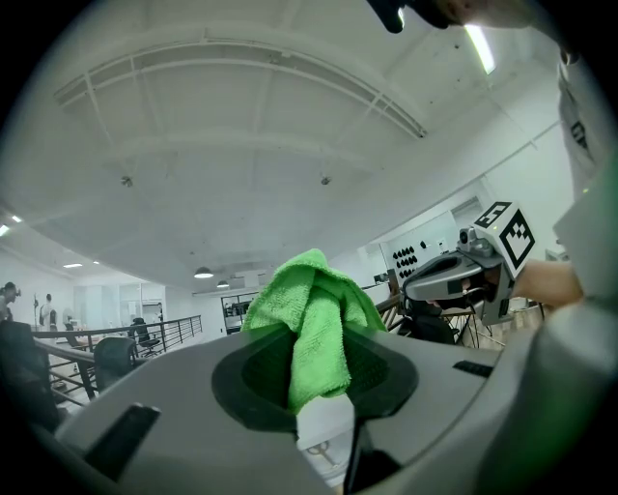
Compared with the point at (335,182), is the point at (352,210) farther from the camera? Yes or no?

yes

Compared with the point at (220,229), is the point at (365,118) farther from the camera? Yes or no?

no

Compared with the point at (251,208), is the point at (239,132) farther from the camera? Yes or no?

no

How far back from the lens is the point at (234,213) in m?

3.40

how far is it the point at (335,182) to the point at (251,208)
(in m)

2.17

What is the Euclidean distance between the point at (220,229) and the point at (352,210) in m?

3.79

